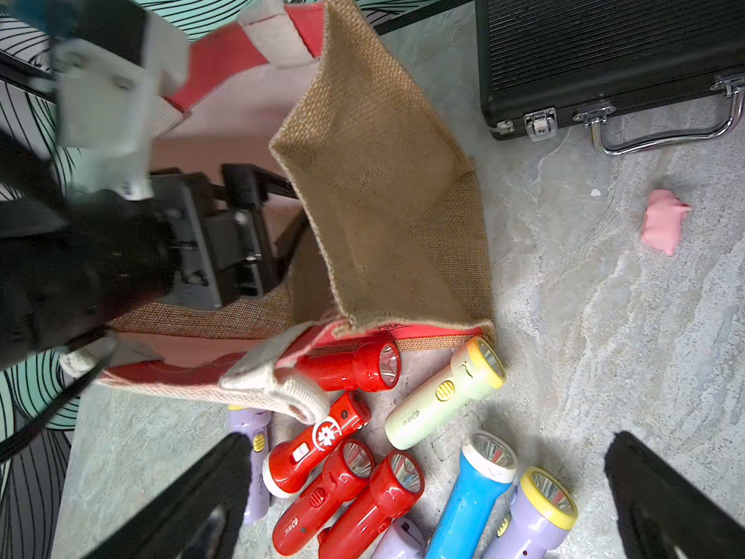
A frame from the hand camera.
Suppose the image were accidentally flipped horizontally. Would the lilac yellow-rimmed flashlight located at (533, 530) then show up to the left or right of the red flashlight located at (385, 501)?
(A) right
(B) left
B
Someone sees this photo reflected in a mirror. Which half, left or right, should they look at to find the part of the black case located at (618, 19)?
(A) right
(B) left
B
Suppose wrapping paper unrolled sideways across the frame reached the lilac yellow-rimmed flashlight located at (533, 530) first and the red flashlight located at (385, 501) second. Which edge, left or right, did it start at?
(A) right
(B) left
A
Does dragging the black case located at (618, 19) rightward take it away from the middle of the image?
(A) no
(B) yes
B
